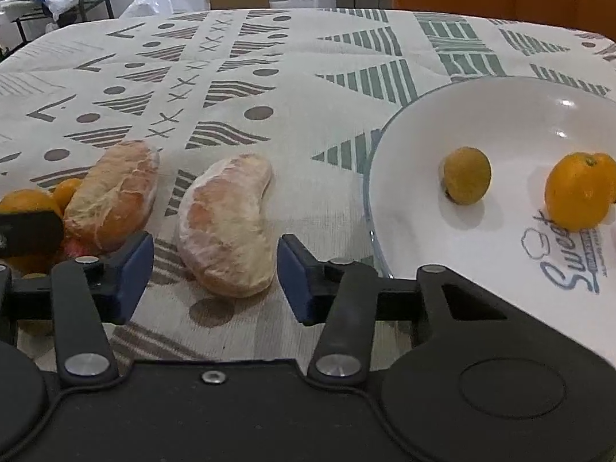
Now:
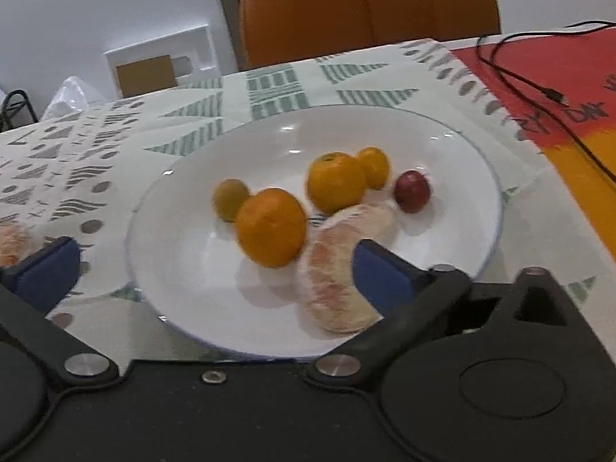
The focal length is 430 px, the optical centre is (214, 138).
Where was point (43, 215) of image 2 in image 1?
[174, 137]
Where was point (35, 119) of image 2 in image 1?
[112, 17]
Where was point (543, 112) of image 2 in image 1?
out of view
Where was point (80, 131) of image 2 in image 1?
[209, 35]
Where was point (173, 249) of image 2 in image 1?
[410, 233]
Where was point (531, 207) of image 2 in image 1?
out of view
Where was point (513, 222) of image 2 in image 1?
out of view
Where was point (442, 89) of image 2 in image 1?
out of view
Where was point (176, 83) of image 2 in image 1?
[270, 7]
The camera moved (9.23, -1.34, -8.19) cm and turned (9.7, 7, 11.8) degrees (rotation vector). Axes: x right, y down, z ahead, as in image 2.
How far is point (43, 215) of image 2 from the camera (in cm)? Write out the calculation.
In image 1: (174, 137)
Lens distortion: too large to triangulate
Estimated depth ≈ 33.7 cm
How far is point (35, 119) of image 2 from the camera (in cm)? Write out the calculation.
In image 1: (112, 17)
Lens distortion: too large to triangulate
Estimated depth ≈ 194.3 cm
